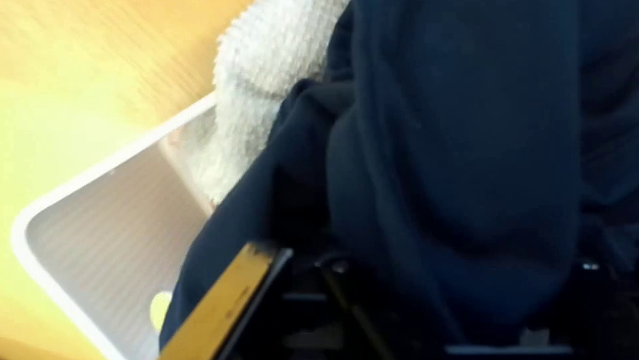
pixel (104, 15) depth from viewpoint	0.386 m.
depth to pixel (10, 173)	0.448 m.
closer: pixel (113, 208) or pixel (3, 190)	Pixel (113, 208).
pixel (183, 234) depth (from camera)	0.388 m.
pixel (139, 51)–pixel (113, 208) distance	0.132 m.
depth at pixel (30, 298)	0.496 m.
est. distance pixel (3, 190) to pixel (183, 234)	0.188 m.
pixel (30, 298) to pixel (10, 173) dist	0.130 m.
